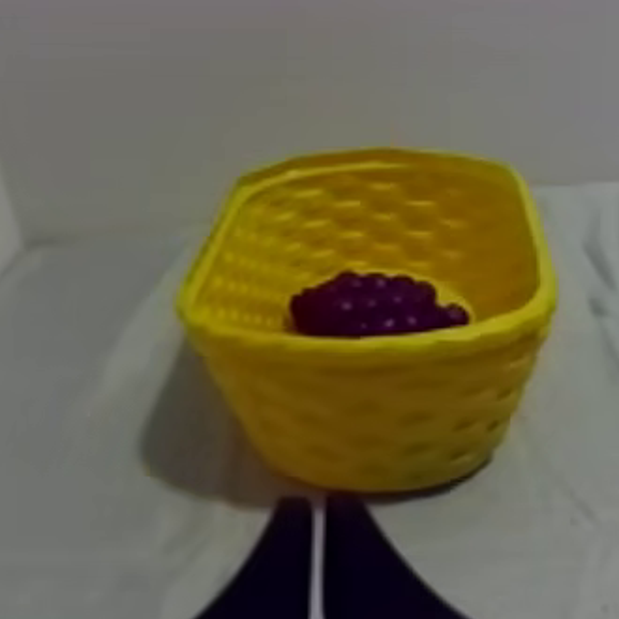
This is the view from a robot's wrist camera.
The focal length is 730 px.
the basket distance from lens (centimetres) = 34
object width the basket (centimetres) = 17
